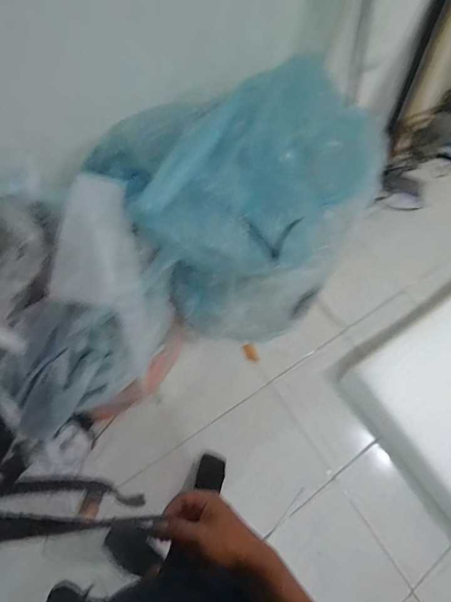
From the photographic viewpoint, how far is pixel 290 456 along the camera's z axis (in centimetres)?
128.5

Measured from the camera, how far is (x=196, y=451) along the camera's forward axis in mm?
1243

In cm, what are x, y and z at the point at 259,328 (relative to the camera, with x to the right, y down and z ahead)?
(13.2, 10.9, 137.5)

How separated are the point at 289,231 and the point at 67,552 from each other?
1.169 metres

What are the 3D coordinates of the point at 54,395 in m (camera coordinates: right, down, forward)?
(-0.414, 0.228, 0.849)

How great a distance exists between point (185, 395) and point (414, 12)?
1462mm

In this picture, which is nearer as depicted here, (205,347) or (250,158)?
(250,158)

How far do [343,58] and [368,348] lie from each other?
1.021 meters

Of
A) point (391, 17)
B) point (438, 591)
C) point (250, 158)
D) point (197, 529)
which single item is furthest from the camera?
point (438, 591)

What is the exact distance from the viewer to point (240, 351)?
4.538 ft

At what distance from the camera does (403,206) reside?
1.825 m

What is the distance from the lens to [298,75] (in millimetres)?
859

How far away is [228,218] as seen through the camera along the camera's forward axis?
2.781 ft

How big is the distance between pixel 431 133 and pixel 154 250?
137.7 cm

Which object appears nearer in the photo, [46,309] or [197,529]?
[197,529]

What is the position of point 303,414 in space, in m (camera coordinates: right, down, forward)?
(0.297, 0.433, 1.333)

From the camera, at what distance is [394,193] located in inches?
71.52

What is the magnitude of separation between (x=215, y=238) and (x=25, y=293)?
1.460 ft

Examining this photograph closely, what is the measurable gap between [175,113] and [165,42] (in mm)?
136

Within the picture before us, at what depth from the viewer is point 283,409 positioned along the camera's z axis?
4.394 feet

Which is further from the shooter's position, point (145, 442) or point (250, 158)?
point (145, 442)

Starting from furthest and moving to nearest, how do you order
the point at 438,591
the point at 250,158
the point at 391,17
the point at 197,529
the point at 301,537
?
the point at 438,591 > the point at 301,537 > the point at 391,17 > the point at 250,158 > the point at 197,529

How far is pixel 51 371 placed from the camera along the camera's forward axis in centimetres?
83.0
